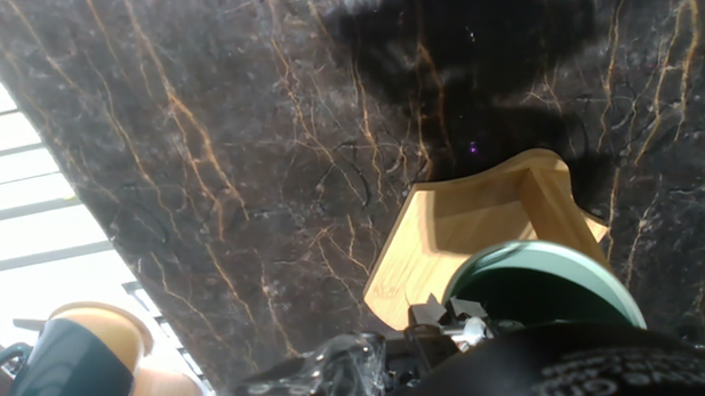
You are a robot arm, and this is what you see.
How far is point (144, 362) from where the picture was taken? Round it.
46 cm
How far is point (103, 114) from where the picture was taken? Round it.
31 cm
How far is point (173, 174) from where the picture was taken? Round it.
34 cm
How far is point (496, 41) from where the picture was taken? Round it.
29 cm
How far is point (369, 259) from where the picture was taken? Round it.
40 cm
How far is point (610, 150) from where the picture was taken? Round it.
34 cm
